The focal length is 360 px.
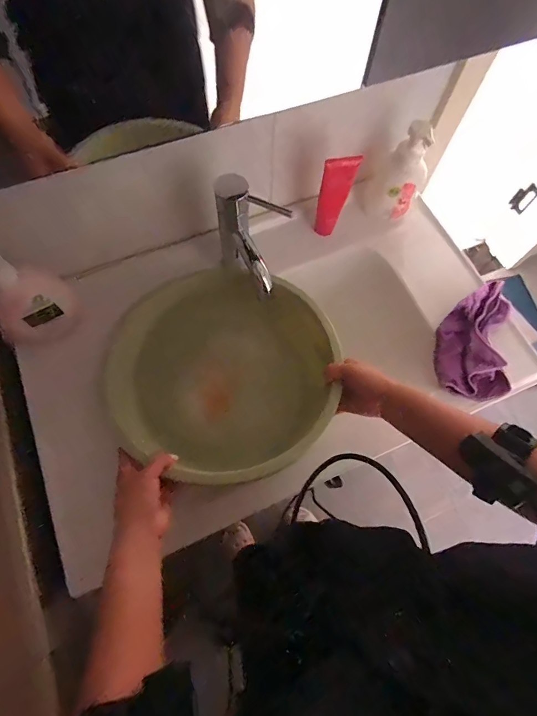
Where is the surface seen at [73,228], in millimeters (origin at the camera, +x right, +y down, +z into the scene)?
(-286, -191, 535)

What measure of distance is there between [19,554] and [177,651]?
276 millimetres

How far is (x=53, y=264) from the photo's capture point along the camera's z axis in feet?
1.75

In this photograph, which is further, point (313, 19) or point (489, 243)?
point (489, 243)

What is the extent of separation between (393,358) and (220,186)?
1.617ft

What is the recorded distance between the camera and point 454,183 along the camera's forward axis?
60.20 inches

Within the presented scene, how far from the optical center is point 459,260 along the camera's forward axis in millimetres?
661

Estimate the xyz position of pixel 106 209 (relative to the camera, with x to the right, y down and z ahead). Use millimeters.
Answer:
(-243, -223, 548)

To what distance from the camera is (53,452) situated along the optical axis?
1.760 ft

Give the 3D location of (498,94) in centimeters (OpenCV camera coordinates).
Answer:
(87.3, -100.0, 137.9)

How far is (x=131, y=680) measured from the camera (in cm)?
30.5

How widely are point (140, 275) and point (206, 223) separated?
138mm

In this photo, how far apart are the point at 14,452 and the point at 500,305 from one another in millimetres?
810

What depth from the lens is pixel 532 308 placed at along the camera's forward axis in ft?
4.99

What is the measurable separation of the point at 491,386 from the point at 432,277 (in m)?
0.22

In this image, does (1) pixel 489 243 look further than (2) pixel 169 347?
Yes

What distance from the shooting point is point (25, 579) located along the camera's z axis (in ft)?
1.53

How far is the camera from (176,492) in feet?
1.43

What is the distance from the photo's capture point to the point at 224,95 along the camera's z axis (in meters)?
0.66

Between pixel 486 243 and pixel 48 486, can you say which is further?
pixel 486 243

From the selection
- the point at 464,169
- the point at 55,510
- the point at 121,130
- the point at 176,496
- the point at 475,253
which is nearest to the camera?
the point at 176,496

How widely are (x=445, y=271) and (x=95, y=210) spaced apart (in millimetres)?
596

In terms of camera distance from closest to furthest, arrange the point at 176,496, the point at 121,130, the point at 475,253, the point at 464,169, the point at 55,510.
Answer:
the point at 176,496
the point at 55,510
the point at 121,130
the point at 464,169
the point at 475,253
